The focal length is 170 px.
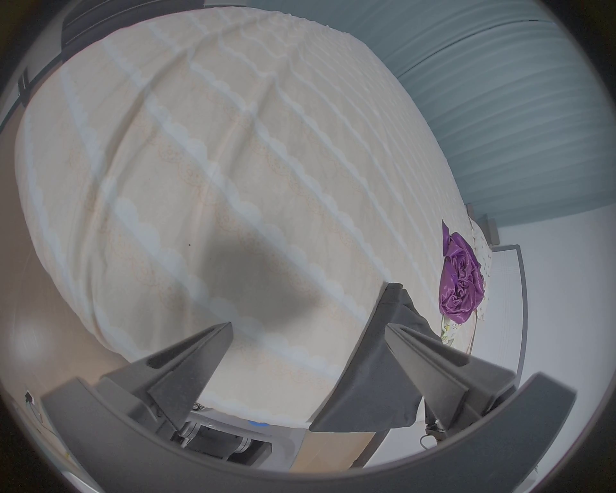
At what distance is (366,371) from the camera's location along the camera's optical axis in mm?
175

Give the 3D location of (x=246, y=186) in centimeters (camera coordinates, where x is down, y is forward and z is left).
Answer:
(-5.3, 13.8, 5.4)

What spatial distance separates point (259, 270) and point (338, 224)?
0.106m

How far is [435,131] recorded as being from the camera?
964mm

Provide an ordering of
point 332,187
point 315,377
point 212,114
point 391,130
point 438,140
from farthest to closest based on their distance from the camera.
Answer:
point 438,140, point 391,130, point 332,187, point 315,377, point 212,114

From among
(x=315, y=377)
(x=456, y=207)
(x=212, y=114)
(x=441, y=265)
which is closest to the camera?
(x=212, y=114)

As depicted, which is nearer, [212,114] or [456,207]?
[212,114]

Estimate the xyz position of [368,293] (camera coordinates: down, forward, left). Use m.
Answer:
(0.061, 0.208, -0.081)

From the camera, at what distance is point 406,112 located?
0.499m

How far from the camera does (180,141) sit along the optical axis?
10.7cm

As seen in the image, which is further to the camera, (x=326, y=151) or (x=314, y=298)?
(x=326, y=151)

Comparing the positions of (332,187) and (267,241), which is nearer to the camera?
(267,241)

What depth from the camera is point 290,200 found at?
162 mm

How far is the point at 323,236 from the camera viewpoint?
178mm

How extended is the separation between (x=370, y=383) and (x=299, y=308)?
0.159m

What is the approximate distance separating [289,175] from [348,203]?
0.086m

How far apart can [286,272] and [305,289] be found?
2.7cm

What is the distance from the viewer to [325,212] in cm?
18.4

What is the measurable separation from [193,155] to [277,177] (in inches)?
3.15

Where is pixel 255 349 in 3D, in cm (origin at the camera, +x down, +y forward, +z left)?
(8.7, 12.5, 4.4)

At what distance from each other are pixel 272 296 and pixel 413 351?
11.2cm

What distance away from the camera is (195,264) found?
4.32 inches

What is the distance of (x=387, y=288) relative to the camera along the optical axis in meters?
0.221
